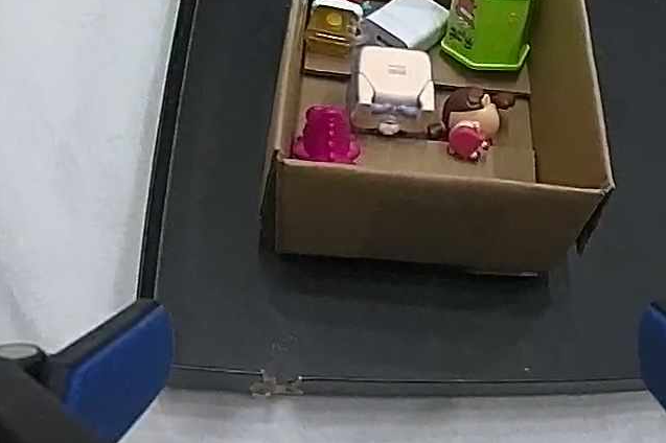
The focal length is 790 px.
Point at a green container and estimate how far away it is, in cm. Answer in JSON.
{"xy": [486, 16], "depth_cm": 43.5}
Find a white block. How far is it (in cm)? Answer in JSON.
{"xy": [407, 19], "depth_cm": 45.7}
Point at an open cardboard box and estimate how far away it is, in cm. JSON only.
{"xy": [433, 214], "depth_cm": 34.3}
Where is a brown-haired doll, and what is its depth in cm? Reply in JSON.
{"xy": [475, 120], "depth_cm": 42.3}
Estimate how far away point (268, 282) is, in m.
0.386
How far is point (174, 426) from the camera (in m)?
0.345
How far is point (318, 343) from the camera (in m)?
0.374
